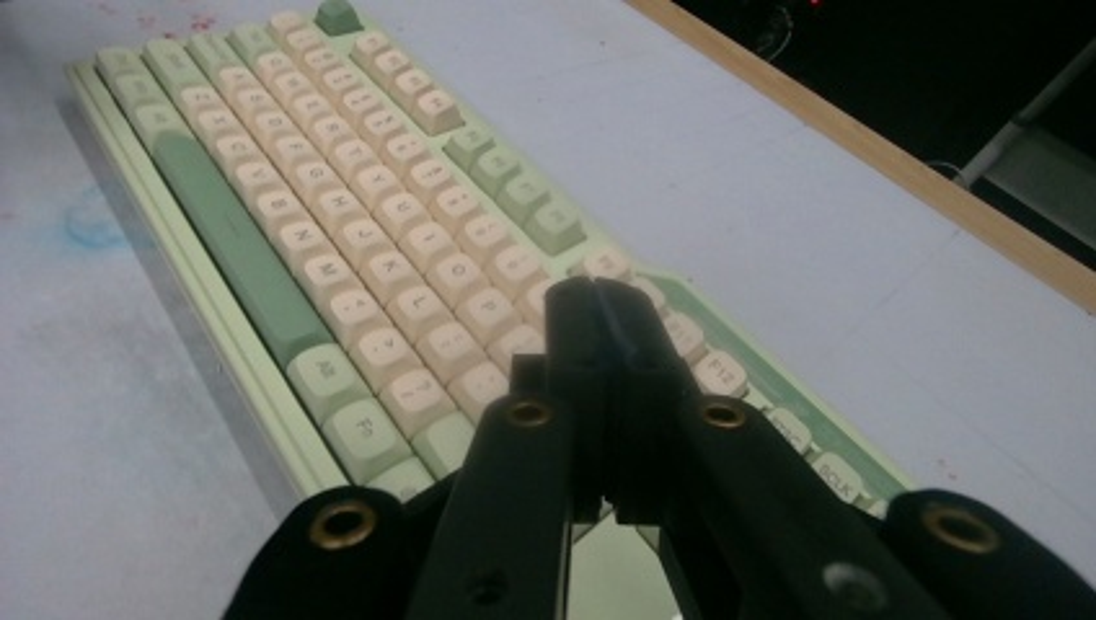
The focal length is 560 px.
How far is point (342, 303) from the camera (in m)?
0.184
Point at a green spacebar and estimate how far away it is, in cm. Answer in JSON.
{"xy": [280, 311], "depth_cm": 18.0}
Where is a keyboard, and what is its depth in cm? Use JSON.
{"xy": [368, 231], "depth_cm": 20.6}
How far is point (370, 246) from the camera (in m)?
0.201
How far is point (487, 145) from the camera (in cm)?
24.0
